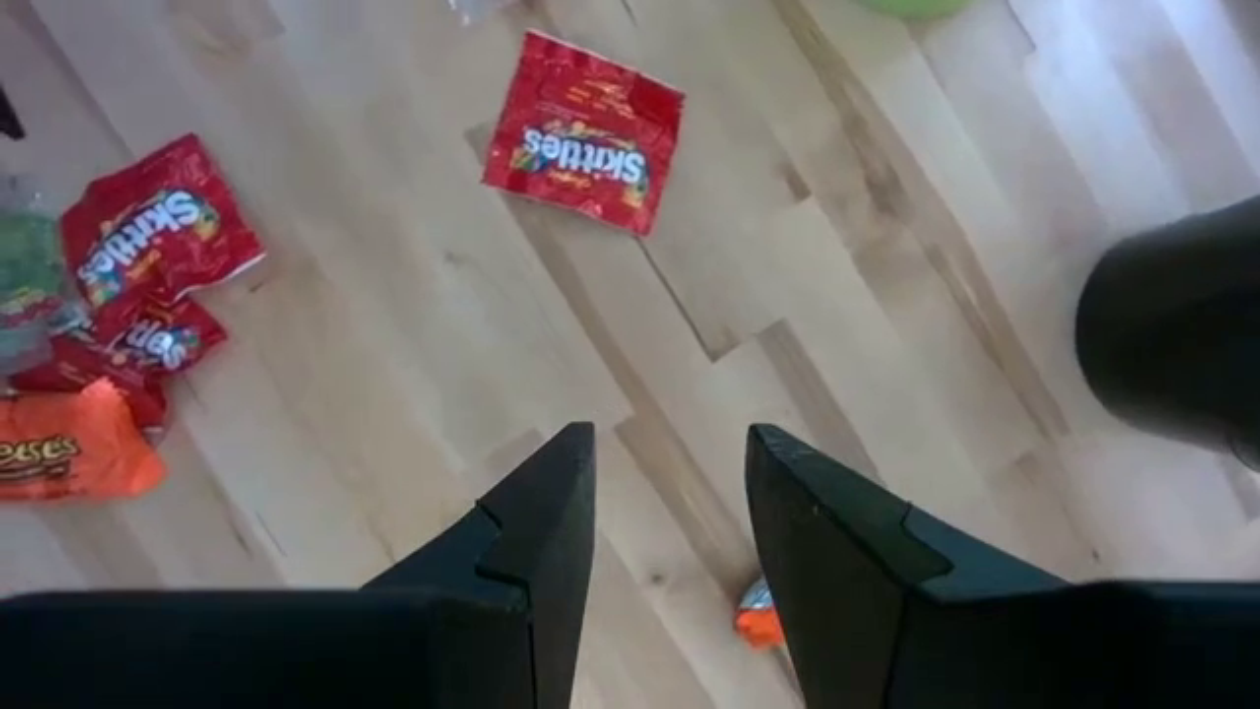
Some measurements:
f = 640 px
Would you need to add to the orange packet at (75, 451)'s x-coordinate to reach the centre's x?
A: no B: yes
B: yes
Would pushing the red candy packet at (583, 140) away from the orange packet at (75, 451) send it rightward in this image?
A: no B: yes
B: yes
